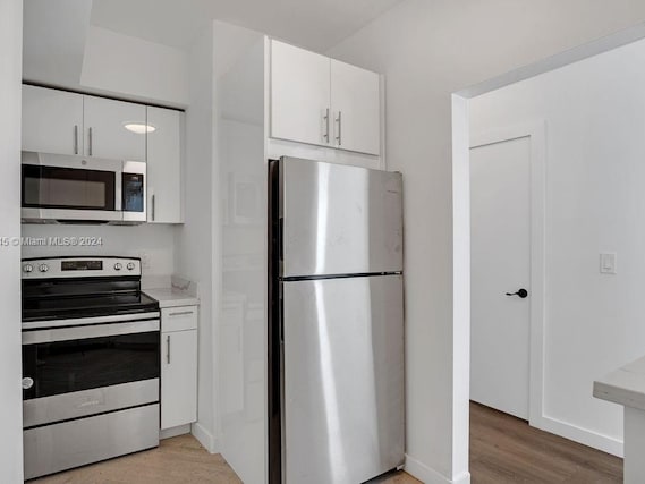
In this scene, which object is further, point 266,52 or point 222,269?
point 222,269

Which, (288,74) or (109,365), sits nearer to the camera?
(288,74)

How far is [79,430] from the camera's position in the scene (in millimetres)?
2330

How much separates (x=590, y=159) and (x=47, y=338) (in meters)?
3.32

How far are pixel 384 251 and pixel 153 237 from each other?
187cm

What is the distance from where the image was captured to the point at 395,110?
94.6 inches

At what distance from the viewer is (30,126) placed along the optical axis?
2511mm

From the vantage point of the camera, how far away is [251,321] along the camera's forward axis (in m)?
2.13

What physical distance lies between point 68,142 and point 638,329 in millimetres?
3608

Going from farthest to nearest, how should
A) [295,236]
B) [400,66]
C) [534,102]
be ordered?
[534,102] → [400,66] → [295,236]

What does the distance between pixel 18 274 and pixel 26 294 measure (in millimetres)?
1410

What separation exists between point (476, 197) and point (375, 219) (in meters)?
1.46

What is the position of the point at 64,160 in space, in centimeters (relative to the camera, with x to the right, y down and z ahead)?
(-155, -49, 247)

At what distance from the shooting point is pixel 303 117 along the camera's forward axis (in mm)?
2089

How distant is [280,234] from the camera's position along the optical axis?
189 cm

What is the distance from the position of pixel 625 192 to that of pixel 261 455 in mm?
2476

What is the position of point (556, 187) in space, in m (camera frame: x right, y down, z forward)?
(1.53, -0.36, 2.75)

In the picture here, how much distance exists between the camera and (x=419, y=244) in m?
2.26

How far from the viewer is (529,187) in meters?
2.90

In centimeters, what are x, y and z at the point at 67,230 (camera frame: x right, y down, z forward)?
(-176, -8, 285)

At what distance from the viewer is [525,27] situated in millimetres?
1783

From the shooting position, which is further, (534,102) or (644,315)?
(534,102)

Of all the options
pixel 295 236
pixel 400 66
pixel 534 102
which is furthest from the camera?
pixel 534 102
